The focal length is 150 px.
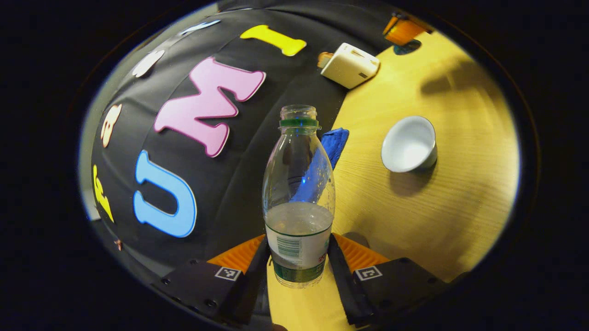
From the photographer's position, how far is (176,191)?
0.362 m

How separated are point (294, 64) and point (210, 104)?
13.74 inches

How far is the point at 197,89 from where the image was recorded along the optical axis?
0.338 meters

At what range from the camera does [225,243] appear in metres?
0.456

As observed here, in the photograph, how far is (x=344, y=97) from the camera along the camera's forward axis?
53.7 cm

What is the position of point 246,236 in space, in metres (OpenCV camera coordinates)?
(-0.193, 0.293, 0.485)

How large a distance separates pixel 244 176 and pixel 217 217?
0.636 feet

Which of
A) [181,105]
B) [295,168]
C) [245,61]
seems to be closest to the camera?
[295,168]

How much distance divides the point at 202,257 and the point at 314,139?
702 mm

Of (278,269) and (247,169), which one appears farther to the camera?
(247,169)

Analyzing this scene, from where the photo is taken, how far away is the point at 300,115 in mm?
100

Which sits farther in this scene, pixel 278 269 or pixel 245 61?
pixel 245 61

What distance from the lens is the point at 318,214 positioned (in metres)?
0.099

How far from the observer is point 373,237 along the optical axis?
172 mm

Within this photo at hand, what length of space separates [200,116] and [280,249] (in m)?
0.463

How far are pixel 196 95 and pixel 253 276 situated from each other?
535 mm

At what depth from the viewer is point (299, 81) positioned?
0.457 meters

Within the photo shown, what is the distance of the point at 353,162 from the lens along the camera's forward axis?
12.68 inches

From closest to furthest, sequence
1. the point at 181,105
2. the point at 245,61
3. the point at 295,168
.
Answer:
the point at 295,168
the point at 181,105
the point at 245,61

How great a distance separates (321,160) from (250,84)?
17.97 inches

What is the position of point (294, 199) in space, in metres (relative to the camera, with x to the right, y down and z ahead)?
(-0.003, 0.023, 0.097)

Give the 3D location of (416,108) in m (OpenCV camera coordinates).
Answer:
(0.212, -0.121, 0.179)

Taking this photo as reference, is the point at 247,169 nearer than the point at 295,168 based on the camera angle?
No
